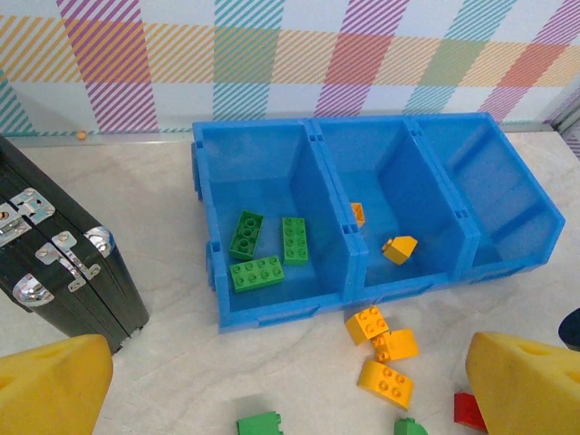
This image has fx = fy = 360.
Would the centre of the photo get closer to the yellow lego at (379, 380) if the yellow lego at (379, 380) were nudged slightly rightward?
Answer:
no
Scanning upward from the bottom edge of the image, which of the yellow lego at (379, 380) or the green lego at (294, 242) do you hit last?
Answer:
the green lego
